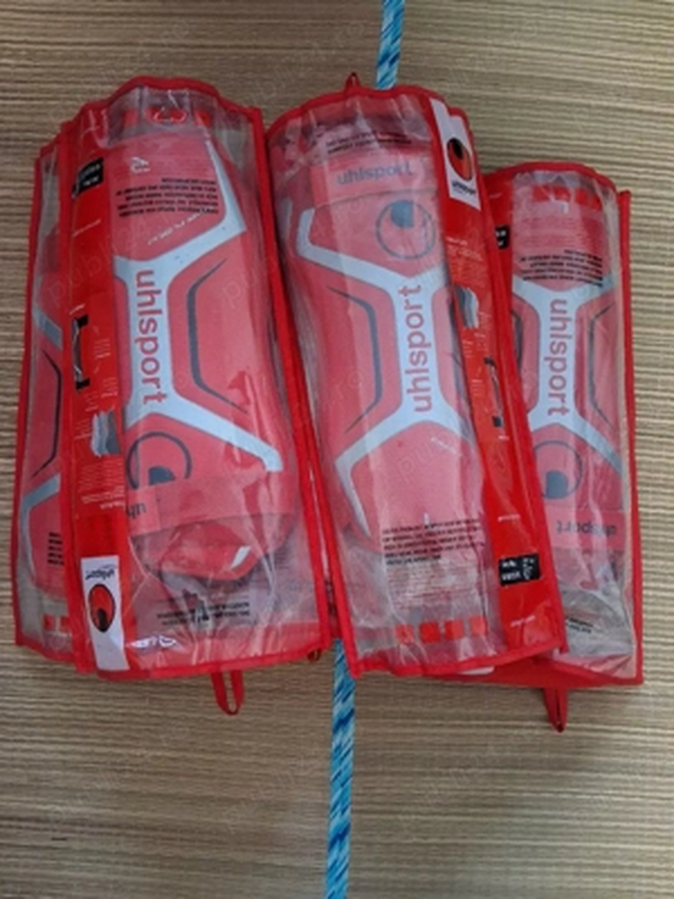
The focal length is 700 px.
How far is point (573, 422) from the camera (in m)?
0.400
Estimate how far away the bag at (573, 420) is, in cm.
42.4
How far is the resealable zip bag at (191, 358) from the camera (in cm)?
41.6
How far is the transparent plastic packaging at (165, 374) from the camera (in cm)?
41.6
